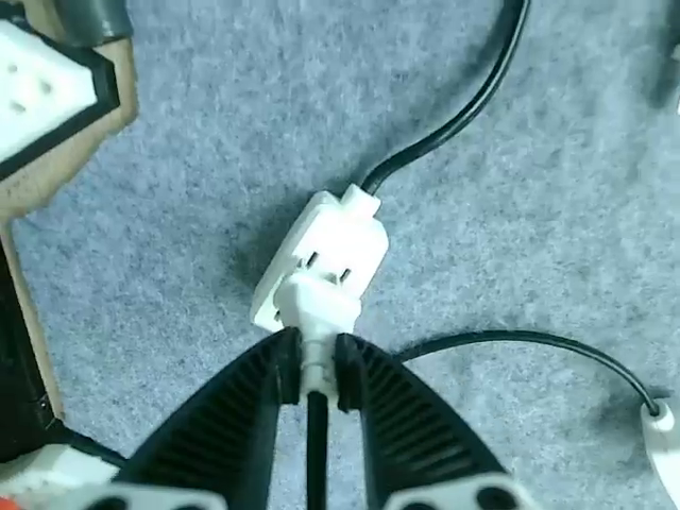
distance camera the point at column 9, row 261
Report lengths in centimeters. 16.6 cm
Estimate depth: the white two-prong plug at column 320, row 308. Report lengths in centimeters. 13.6 cm
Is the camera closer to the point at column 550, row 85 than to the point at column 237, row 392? no
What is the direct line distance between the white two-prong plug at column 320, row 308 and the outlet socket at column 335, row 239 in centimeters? 2.6 cm
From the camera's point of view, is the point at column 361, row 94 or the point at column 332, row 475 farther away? the point at column 332, row 475
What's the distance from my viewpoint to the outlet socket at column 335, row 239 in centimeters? 15.1 cm
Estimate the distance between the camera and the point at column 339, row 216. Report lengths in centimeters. 15.0 cm
